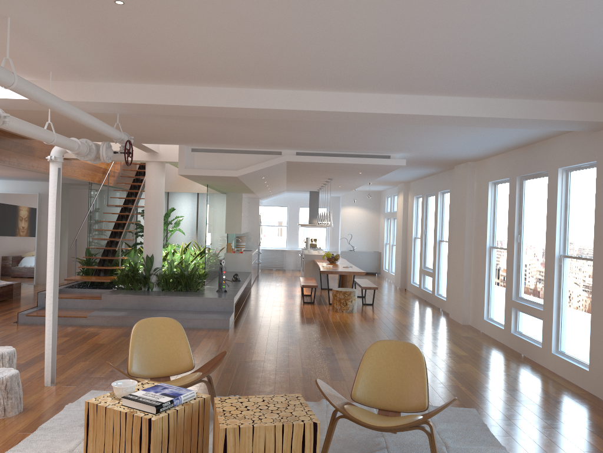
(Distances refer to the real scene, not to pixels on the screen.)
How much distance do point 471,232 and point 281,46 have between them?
609 cm

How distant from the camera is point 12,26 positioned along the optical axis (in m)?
3.32

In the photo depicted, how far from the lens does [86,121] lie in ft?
14.2

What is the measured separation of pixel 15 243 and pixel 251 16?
35.9ft

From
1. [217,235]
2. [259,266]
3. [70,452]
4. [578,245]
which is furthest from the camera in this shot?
[259,266]

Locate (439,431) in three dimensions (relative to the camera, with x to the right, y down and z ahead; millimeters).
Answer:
(1080, 1607, 4101)

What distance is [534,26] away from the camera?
9.96ft

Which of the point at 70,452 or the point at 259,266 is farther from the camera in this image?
the point at 259,266

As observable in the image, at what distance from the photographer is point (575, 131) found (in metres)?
5.67

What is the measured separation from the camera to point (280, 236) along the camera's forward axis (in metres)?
17.9

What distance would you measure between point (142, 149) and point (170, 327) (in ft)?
15.2

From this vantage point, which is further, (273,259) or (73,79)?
(273,259)

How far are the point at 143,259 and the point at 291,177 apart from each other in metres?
3.46

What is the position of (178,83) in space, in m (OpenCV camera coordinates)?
(-1.08, -1.25, 4.58)

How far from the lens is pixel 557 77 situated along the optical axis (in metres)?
4.04

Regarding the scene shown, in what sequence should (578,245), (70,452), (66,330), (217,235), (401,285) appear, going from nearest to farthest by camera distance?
(70,452) → (578,245) → (66,330) → (217,235) → (401,285)

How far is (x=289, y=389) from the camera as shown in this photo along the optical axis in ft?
16.6

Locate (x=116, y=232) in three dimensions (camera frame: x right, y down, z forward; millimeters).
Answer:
(-3690, 123, 10403)

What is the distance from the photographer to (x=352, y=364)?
603 centimetres

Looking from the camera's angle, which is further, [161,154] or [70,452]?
[161,154]

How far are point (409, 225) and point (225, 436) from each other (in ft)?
35.8

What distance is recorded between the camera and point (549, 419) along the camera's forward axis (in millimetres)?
4468

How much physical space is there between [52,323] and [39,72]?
7.57 ft
